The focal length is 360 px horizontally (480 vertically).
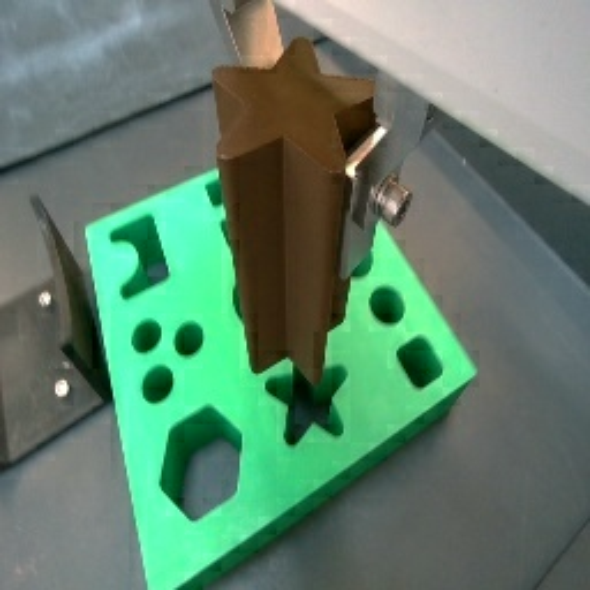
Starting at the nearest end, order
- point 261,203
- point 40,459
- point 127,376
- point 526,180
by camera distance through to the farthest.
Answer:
point 261,203 < point 127,376 < point 40,459 < point 526,180

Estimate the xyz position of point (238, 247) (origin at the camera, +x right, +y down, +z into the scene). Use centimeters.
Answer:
(-1.7, -1.2, 12.4)

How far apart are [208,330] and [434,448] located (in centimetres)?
18.4

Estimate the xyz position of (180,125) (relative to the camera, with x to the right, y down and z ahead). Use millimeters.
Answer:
(-134, -158, 445)

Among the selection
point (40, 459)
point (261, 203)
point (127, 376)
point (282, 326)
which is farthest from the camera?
point (40, 459)

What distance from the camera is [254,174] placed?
0.108 m

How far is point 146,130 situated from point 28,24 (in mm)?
142

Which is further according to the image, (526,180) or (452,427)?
(526,180)

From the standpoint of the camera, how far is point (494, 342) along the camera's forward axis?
1.029ft

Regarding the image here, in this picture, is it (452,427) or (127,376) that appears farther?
(452,427)

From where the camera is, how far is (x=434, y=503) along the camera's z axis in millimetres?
257

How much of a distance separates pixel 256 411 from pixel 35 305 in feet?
0.766

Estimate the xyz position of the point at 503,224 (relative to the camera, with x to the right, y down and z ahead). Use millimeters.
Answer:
(225, -55, 373)

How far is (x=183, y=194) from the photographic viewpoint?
32.4 cm

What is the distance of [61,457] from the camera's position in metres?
0.273

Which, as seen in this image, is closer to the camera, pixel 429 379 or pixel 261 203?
pixel 261 203

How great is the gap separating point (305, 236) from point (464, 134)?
0.365 m

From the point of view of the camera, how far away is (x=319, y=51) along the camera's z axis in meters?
0.518

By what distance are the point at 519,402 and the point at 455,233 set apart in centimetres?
13.8

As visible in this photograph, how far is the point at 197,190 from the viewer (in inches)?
12.84

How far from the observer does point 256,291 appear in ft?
0.462

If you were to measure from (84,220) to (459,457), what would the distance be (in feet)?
1.290

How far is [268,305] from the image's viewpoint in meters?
0.149
